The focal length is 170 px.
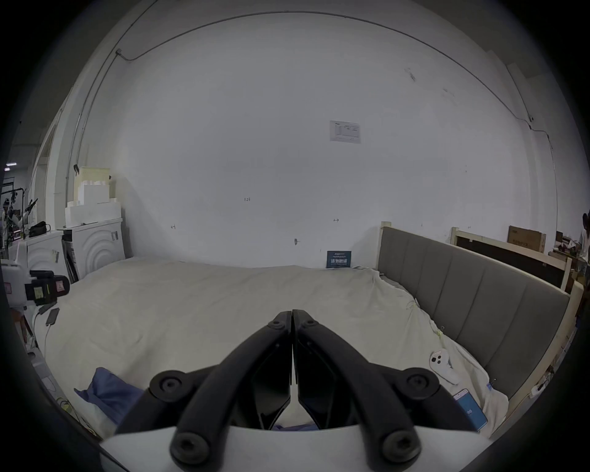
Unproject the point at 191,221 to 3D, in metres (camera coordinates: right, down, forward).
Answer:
(-0.788, -0.112, 1.171)

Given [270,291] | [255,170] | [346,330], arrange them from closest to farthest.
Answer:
[346,330] < [270,291] < [255,170]

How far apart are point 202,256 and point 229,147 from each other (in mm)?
834

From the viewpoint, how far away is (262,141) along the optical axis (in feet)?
3.525

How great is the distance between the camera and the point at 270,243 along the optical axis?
1195 mm

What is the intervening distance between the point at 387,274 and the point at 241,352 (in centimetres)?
107.4

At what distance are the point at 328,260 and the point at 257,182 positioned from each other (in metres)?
0.731

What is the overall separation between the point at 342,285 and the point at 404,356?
53.1cm

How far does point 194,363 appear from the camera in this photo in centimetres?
34.9

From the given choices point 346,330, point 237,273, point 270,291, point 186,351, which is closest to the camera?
point 186,351

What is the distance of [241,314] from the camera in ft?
2.016

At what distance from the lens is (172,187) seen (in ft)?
3.691

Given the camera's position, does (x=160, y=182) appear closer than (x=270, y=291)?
No

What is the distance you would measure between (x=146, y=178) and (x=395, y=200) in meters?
2.065

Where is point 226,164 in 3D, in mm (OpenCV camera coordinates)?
(-483, -508, 1101)

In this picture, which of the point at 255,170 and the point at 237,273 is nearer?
the point at 237,273

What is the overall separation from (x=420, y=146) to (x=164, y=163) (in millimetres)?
2102

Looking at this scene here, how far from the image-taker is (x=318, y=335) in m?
0.074

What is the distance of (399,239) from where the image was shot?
33.29 inches

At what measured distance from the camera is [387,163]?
1.093m

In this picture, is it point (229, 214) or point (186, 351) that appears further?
point (229, 214)

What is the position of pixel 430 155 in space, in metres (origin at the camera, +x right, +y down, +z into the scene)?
(1.127, -0.674, 1.064)

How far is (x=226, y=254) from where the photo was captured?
120.9cm
